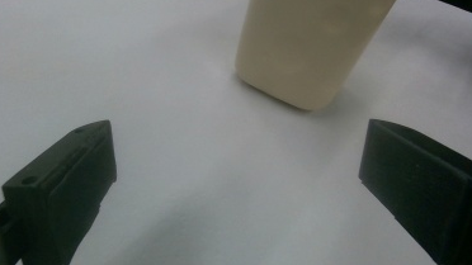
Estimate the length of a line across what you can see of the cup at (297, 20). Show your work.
Physical size ≈ 7.9 cm
Opposite edges: (247, 8), (371, 39)
Size in pixels = √((371 − 247)² + (39 − 8)²) = 128 px
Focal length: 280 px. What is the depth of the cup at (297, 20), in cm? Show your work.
Distance = focal length × physical size / size in pixels = 280 × 7.9 / 128 = 17.3 cm
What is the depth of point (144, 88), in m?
0.20
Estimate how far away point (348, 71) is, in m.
0.18
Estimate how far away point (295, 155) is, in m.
0.18
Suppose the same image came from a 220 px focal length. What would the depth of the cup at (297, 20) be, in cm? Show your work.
Distance = focal length × physical size / size in pixels = 220 × 7.9 / 128 = 13.6 cm
